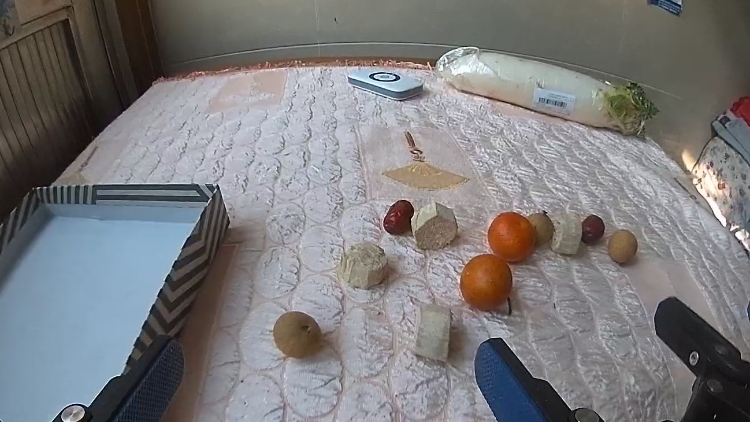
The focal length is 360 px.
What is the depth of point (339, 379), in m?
0.174
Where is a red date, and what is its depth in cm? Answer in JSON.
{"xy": [396, 224], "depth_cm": 24.0}
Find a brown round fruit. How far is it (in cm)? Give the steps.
Position in the image: (296, 333)
Edge pixels: (273, 334), (321, 334)
Size in pixels = 321 - 273 = 48 px
True size ~ 2.4 cm
Distance = focal length * true size / size in pixels = 360 * 2.4 / 48 = 18.0 cm
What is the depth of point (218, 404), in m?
0.164
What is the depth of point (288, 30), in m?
0.667
